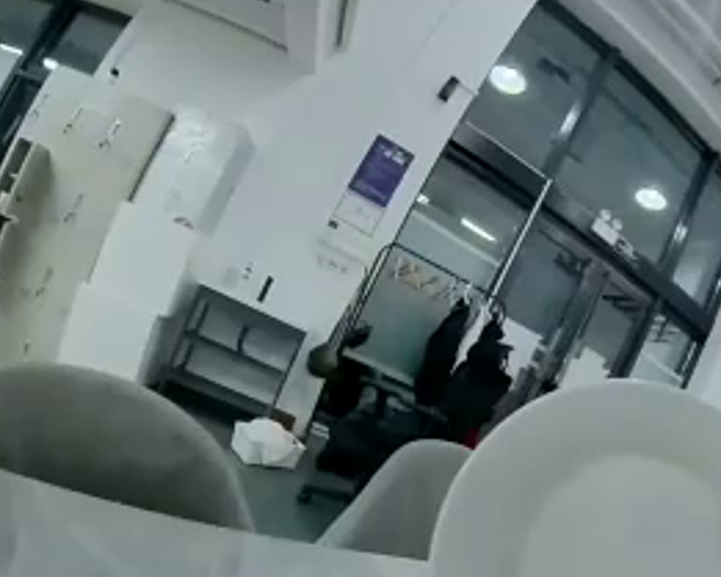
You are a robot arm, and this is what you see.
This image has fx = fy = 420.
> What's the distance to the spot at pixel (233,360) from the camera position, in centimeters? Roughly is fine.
~277 centimeters.
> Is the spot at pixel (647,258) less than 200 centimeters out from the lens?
No.
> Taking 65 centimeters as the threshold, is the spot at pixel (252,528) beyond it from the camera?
No.
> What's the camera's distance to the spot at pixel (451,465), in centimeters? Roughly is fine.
~72 centimeters.
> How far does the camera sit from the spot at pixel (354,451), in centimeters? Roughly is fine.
~194 centimeters.
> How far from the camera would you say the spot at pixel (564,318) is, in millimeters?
~3452 millimeters.
